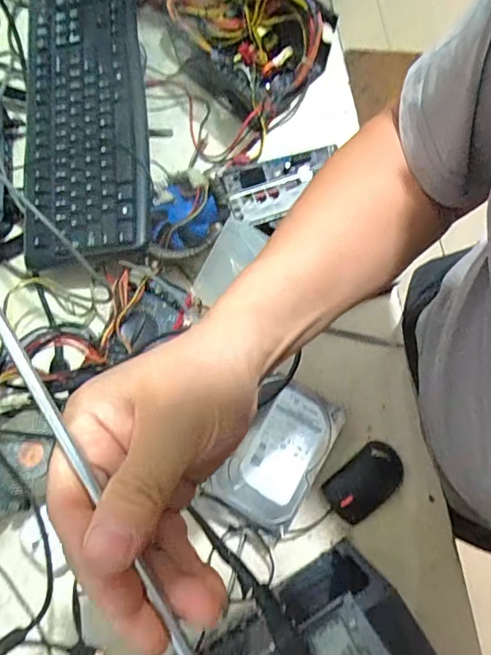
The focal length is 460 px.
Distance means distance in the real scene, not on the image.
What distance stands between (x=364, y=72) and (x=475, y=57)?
99.5 cm

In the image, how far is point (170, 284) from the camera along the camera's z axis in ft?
1.774

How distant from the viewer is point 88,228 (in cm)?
51.7

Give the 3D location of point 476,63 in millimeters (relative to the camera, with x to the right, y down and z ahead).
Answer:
(116, -133, 233)

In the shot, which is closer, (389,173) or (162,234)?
(389,173)

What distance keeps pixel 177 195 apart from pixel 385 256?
32.2 cm

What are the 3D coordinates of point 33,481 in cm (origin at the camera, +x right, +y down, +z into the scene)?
(-21.9, 15.9, 47.6)

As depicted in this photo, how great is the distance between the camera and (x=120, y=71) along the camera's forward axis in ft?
1.803

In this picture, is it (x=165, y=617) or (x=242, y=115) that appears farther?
(x=242, y=115)

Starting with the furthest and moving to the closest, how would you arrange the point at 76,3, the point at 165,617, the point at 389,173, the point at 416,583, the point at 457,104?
1. the point at 76,3
2. the point at 416,583
3. the point at 389,173
4. the point at 457,104
5. the point at 165,617

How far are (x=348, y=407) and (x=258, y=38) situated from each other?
489mm

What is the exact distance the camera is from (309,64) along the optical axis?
594 millimetres

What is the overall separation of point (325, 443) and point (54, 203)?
40.3 cm

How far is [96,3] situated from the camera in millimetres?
537

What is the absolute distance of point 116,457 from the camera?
185 mm

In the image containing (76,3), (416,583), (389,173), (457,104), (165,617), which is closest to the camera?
(165,617)

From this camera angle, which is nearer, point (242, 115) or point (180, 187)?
point (180, 187)

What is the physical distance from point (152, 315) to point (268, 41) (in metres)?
0.394

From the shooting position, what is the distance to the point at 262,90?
61.0 centimetres

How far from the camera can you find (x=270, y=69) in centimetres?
61.1

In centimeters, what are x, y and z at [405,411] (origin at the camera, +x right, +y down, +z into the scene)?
(19.0, 9.9, 54.6)

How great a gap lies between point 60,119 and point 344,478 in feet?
1.714

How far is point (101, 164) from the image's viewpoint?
53.2cm
